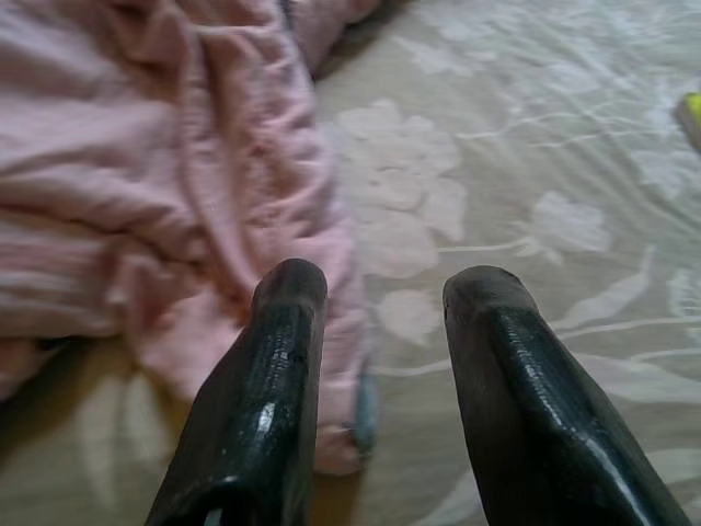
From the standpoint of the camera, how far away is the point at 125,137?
17.7cm

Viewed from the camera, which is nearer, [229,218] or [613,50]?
[229,218]

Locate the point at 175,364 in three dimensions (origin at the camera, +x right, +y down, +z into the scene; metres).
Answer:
(-0.066, 0.038, 0.164)

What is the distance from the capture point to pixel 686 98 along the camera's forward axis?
0.291m

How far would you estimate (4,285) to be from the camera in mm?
147

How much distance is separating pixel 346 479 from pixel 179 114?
0.166 m

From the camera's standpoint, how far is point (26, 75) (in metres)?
0.173

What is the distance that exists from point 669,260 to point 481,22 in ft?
0.698

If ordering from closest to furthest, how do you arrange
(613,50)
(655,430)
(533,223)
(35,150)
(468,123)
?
(35,150) → (655,430) → (533,223) → (468,123) → (613,50)

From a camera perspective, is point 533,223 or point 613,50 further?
point 613,50

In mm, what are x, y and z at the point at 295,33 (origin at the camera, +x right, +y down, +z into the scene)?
(-33, -132, 251)

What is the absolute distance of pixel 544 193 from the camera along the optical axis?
24.8 centimetres

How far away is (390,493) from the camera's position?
17.1cm

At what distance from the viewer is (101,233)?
0.164 metres

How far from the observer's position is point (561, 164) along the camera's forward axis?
0.855 ft

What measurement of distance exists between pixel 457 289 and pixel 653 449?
0.156 metres
